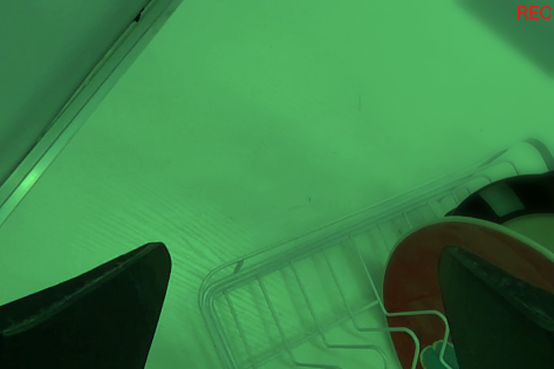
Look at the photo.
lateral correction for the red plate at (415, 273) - right
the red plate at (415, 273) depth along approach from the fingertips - 3.9 inches
